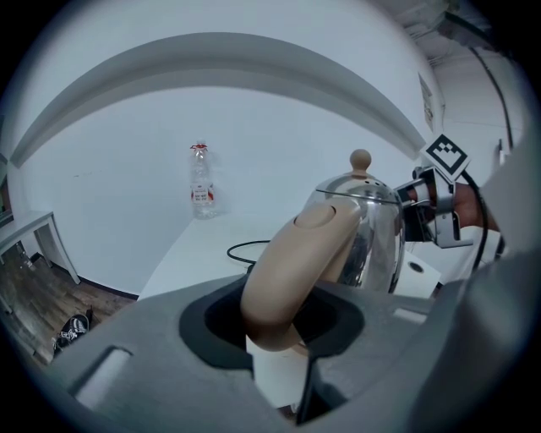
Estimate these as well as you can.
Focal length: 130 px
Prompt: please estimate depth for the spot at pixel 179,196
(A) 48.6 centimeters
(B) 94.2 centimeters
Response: A

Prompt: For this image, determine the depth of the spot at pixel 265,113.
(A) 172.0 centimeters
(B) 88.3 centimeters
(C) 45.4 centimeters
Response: C

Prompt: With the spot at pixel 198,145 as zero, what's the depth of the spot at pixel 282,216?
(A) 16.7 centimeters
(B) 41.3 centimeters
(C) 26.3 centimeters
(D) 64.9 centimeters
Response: A

